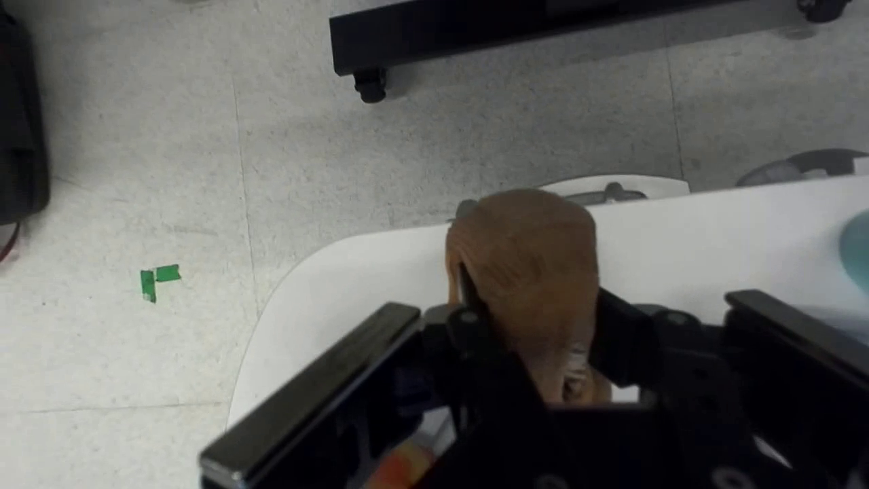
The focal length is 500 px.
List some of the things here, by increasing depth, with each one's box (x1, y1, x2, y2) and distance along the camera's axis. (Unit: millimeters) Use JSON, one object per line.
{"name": "black metal stand", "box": [329, 0, 850, 103], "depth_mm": 648}
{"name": "green tape", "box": [155, 264, 181, 283], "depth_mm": 801}
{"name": "green tape", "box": [141, 270, 156, 303], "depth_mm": 809}

